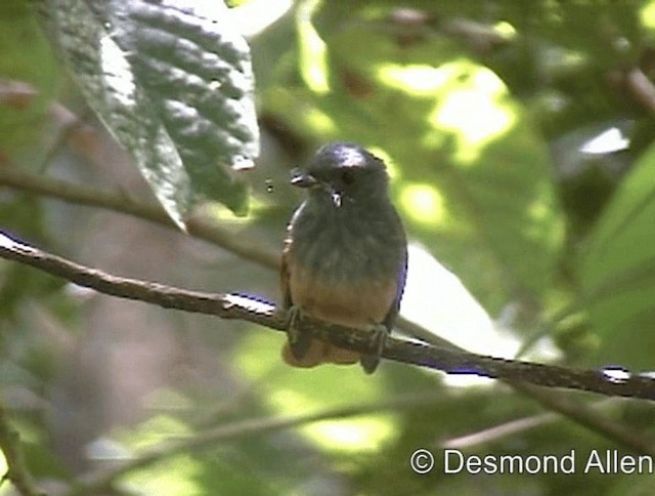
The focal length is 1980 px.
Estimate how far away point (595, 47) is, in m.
0.889
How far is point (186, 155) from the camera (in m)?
0.601
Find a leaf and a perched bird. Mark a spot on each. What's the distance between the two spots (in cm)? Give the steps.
Leaf: at (445, 156), depth ≈ 94.9 cm
Perched bird: at (342, 255), depth ≈ 87.7 cm
Gap across the image ≈ 6.9 cm
Depth gap = 94.9 - 87.7 = 7.2 cm
Total distance = √(gap across the image² + depth gap²) = √(6.9² + 7.2²) = 10.0 cm
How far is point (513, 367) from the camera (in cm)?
63.3
